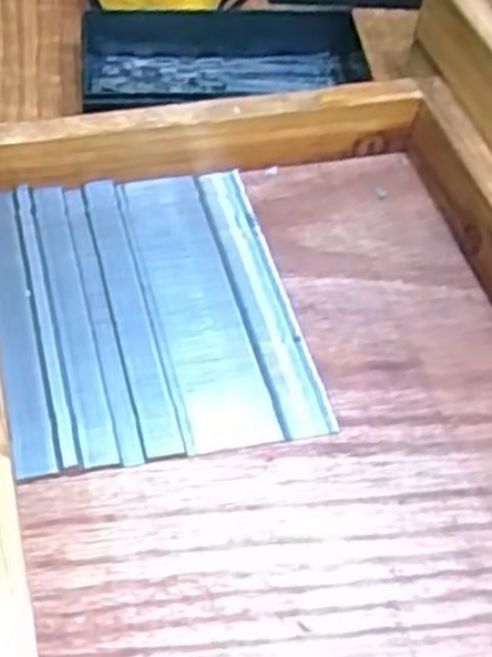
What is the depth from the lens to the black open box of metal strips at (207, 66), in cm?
40.3
